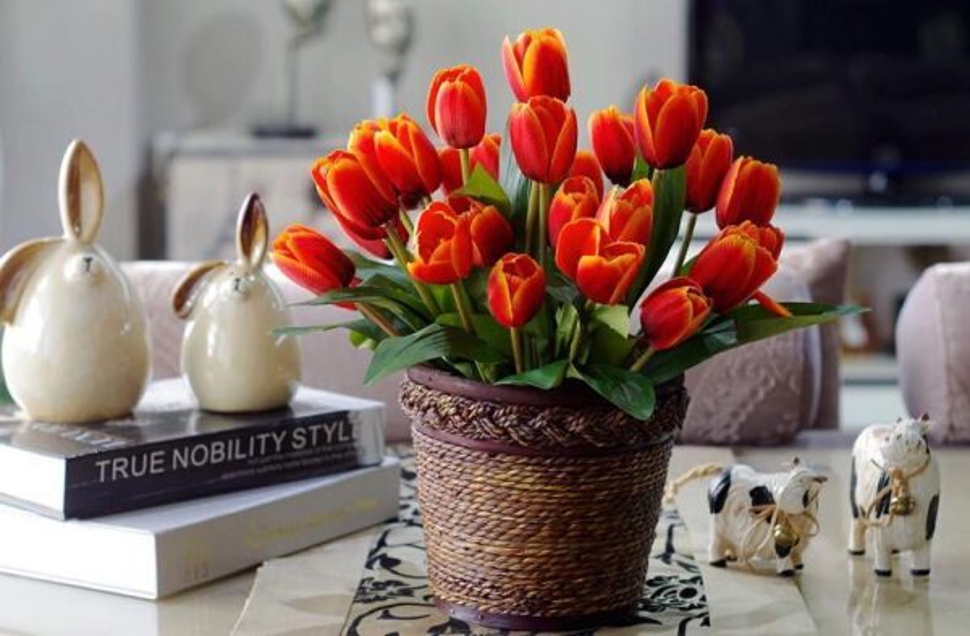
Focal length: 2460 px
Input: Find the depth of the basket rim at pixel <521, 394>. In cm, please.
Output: Along the camera's viewing axis, the basket rim at pixel <521, 394> is 143 cm out.
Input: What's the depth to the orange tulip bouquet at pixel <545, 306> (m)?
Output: From where the picture was taken, the orange tulip bouquet at pixel <545, 306> is about 1.44 m away.
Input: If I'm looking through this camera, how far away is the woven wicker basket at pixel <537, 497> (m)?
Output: The woven wicker basket at pixel <537, 497> lies at roughly 1.45 m from the camera.
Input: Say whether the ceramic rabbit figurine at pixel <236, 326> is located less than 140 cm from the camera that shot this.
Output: No.
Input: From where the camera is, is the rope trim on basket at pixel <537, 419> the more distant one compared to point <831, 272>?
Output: No.
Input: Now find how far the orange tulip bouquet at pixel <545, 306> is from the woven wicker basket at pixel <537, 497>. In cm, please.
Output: The orange tulip bouquet at pixel <545, 306> lies at a distance from the woven wicker basket at pixel <537, 497> of about 11 cm.
